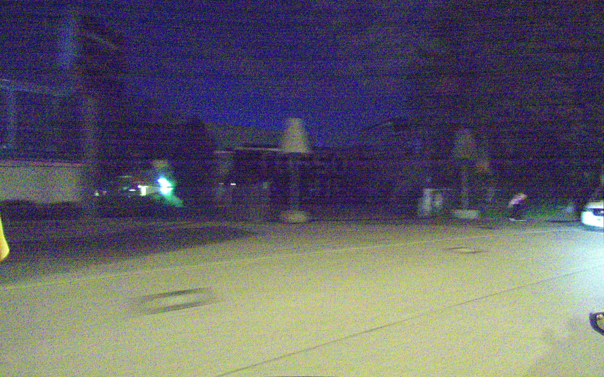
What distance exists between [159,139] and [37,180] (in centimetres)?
681

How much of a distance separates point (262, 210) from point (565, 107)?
18060 mm

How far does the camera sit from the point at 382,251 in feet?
25.6

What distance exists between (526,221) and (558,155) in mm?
8871

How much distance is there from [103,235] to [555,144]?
2725 cm

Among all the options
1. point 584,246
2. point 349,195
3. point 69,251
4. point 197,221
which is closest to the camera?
point 69,251

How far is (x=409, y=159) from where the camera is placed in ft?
103

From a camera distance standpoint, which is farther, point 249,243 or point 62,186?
point 62,186

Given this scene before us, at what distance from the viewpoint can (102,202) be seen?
49.9ft

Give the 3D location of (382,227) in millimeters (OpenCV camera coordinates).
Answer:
(3272, 1470, 12958)

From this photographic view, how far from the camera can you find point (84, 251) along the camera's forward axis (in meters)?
7.79

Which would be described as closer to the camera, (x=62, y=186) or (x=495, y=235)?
(x=495, y=235)

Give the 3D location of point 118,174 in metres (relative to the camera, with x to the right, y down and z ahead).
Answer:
(-11.87, -0.97, 19.78)

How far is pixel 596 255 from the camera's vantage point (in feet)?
25.6

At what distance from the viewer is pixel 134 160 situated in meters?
19.8

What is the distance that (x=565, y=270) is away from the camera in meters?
6.16

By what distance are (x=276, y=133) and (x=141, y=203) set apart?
58.8m

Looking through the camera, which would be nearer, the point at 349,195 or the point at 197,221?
the point at 197,221

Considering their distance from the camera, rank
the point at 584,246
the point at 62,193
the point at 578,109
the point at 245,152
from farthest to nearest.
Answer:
the point at 245,152
the point at 578,109
the point at 62,193
the point at 584,246

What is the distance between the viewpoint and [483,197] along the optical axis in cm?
1910

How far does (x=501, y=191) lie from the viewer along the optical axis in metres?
21.0

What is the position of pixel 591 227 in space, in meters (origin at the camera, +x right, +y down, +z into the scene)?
(13.67, 1.67, 14.74)

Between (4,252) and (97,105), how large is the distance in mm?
12331
